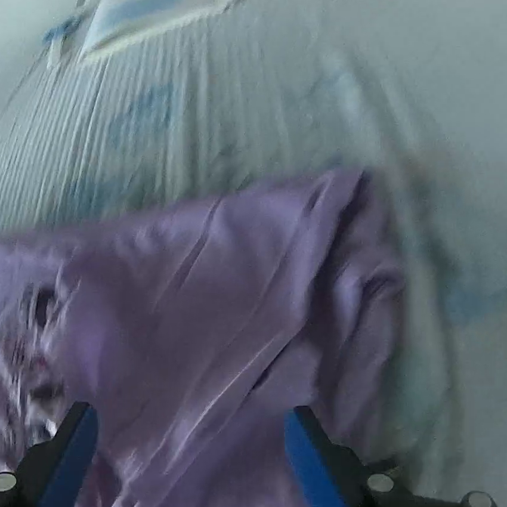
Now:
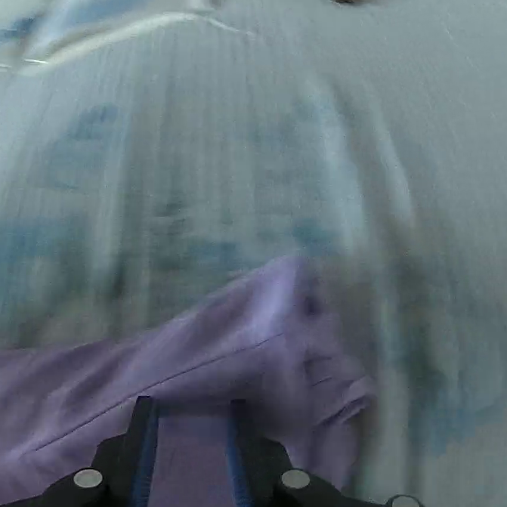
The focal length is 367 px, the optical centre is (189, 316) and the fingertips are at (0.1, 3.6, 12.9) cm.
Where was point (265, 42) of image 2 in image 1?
[287, 24]
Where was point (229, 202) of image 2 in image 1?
[272, 146]
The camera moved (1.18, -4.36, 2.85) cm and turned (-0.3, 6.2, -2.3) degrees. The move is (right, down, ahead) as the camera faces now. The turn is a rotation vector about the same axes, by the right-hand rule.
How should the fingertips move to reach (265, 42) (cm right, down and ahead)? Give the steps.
Match in image 1: (287, 24)
Lens distortion: too large to triangulate
Depth by eye ≈ 19.0 cm
Right of the camera ≈ 5.0 cm
Down from the camera ≈ -18.3 cm
Offset = (right, down, depth) − fingertips = (5.0, -18.3, 19.0) − (0.1, 3.6, 12.9) = (4.9, -21.9, 6.1) cm
Between the fingers? no
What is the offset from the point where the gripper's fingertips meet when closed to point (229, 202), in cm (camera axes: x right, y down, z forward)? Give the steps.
Match in image 1: (272, 146)
Lens distortion: too large to triangulate
Depth by eye ≈ 16.6 cm
Right of the camera ≈ 1.9 cm
Down from the camera ≈ -5.4 cm
Offset = (right, down, depth) − fingertips = (1.9, -5.4, 16.6) − (0.1, 3.6, 12.9) = (1.8, -9.0, 3.7) cm
Between the fingers? no
